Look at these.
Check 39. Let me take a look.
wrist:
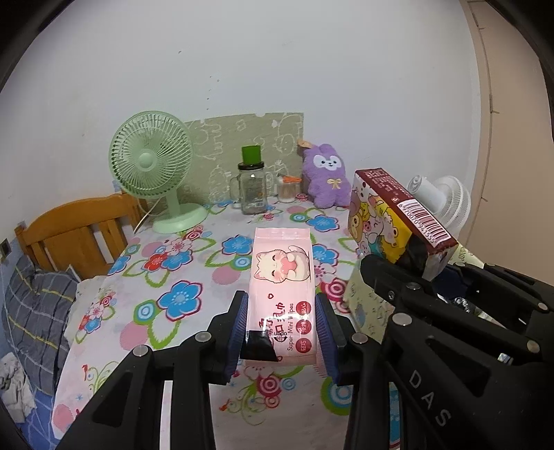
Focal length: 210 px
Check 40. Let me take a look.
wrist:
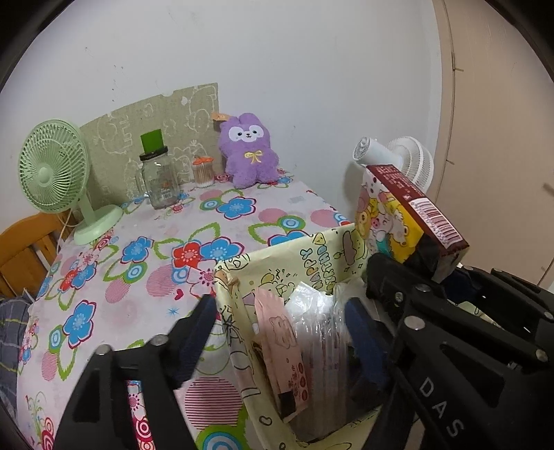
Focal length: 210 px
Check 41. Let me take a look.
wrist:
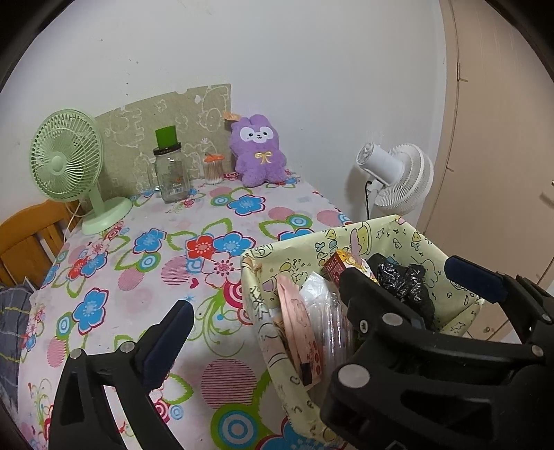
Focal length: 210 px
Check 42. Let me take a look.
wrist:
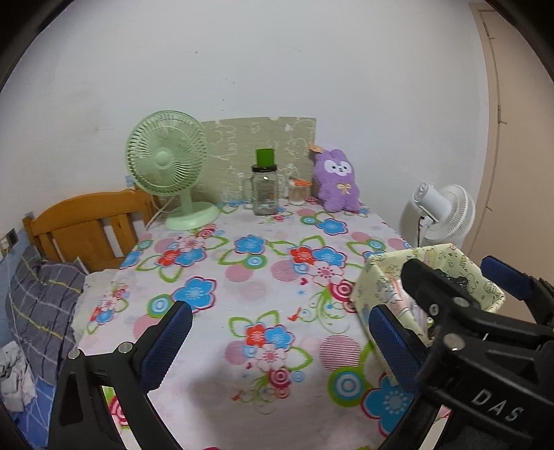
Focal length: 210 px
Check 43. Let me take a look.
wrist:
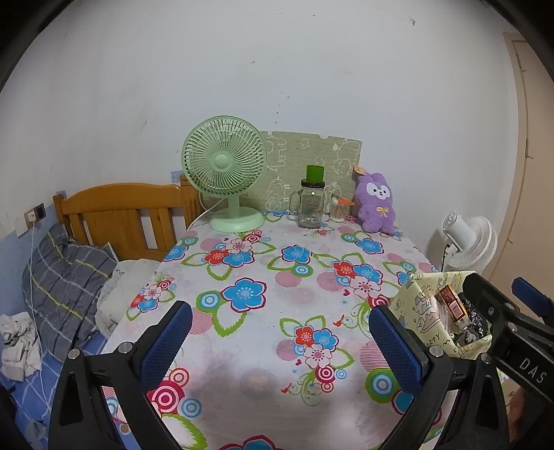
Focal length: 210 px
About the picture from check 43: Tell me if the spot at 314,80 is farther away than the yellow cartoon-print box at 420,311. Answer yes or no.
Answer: yes
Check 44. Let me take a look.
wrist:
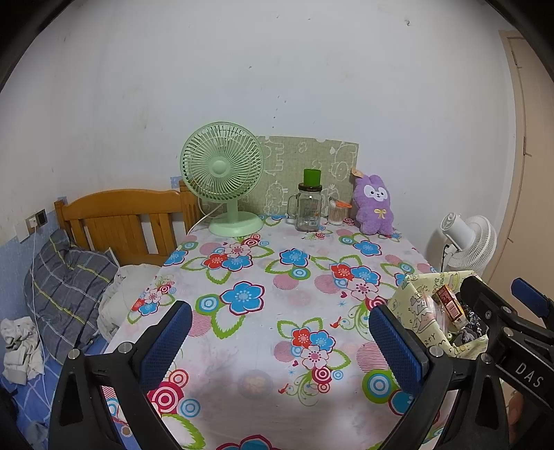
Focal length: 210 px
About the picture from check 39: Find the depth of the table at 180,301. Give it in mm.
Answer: 317
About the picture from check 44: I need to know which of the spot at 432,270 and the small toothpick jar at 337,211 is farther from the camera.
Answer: small toothpick jar at 337,211
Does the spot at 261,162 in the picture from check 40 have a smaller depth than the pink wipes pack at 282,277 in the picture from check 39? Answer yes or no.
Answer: no
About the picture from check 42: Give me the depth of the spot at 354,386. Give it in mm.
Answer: 203
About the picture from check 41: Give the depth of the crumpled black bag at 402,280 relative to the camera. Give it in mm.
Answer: 193
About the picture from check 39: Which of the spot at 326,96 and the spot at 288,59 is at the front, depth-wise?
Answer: spot at 288,59
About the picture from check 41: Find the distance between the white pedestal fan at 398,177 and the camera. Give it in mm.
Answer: 626
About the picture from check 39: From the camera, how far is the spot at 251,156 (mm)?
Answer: 521
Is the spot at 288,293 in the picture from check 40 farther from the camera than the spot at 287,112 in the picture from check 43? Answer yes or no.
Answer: no
